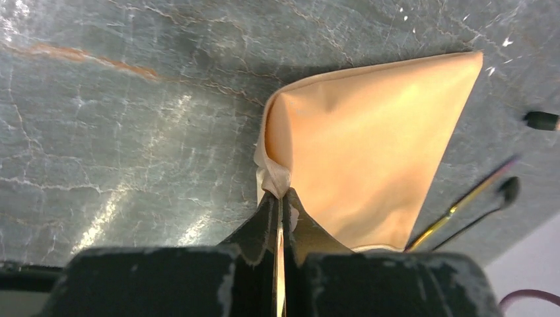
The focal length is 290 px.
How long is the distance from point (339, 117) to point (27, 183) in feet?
0.653

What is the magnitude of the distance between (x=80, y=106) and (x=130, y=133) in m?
0.028

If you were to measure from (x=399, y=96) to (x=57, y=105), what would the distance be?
21.9 centimetres

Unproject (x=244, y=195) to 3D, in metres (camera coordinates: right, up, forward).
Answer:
(-0.033, -0.029, 0.233)

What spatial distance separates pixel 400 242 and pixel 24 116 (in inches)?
14.74

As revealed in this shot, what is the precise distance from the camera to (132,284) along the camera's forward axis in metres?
0.031

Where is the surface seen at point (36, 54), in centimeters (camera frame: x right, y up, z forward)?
(-11.5, 4.8, 13.1)

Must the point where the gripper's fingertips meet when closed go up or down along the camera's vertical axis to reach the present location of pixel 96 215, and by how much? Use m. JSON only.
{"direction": "down", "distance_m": 0.020}

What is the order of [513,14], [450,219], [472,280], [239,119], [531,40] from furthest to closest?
1. [450,219]
2. [531,40]
3. [513,14]
4. [239,119]
5. [472,280]

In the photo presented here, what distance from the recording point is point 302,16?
0.540ft

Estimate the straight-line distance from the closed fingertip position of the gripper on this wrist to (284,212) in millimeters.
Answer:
39

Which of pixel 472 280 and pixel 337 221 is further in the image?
pixel 337 221

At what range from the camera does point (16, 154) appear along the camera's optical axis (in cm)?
15.3

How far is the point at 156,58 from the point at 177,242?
153 millimetres

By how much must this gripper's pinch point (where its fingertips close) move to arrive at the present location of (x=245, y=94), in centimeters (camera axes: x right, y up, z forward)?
(-2.3, 6.0, 3.2)

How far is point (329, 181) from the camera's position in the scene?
24.9 centimetres

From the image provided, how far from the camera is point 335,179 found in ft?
0.821

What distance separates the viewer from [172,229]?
0.745 ft

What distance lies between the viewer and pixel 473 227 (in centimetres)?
47.6

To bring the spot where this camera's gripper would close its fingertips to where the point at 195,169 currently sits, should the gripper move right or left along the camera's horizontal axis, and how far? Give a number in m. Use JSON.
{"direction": "left", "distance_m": 0.061}

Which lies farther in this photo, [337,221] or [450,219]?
[450,219]

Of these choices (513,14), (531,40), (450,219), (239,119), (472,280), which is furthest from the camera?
(450,219)

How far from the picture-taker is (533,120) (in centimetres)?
31.5

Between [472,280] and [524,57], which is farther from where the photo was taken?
[524,57]

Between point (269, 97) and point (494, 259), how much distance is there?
74.0 centimetres

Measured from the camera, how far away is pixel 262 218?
10.1cm

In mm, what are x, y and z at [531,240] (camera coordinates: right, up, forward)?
(572, -189, 655)
